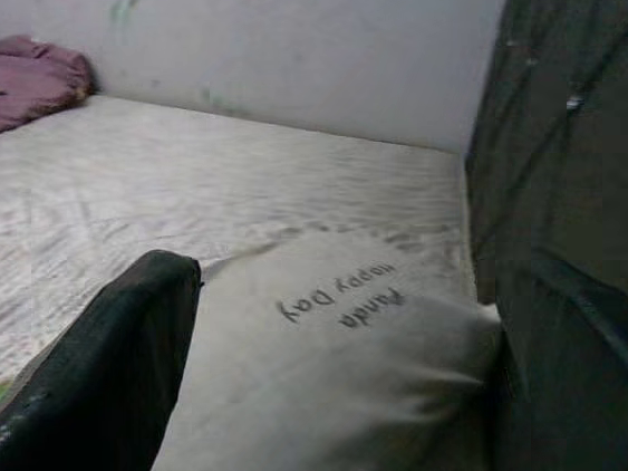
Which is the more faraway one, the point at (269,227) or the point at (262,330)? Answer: The point at (269,227)
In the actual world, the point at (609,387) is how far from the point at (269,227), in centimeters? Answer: 84 cm
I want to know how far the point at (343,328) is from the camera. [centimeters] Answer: 43 cm
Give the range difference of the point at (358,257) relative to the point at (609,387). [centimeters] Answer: 48 cm
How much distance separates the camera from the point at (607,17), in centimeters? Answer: 42 cm
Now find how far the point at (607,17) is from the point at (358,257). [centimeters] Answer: 34 cm
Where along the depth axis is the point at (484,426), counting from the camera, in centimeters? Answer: 52 cm
